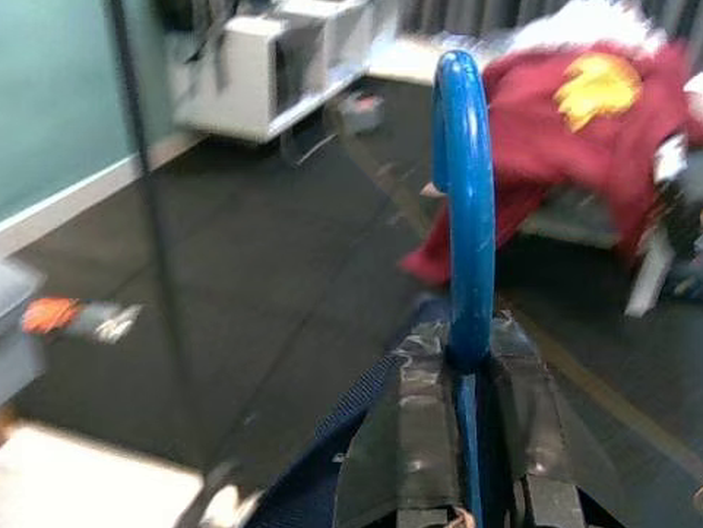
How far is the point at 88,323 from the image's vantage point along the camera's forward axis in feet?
4.297

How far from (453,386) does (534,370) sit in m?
0.012

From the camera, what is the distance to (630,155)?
3.816 ft

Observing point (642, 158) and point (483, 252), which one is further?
point (642, 158)

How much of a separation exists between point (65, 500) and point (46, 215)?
0.830m

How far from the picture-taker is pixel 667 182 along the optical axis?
1075mm

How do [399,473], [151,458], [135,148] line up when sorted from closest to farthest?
[399,473]
[135,148]
[151,458]

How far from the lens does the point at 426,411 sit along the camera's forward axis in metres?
0.074

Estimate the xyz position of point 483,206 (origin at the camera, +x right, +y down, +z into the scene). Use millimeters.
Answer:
(18, -8, 78)

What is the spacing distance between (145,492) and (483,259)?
1047 mm

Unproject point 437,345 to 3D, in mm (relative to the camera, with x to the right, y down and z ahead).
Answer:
(13, 13, 90)

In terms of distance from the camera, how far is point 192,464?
1.032 meters

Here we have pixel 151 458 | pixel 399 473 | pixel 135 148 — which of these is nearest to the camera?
pixel 399 473

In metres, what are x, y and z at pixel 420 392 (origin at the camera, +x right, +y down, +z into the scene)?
(0.009, 0.017, 0.077)

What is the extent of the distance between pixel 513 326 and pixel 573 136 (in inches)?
49.81

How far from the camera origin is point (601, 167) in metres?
1.190

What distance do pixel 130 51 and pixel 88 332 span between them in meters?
0.850

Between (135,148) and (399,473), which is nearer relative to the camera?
(399,473)

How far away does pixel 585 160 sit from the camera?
3.947ft

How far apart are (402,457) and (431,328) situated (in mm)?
30

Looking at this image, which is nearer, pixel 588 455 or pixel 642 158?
pixel 588 455

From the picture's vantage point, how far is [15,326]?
3.021 ft

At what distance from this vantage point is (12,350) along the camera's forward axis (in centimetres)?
93.4
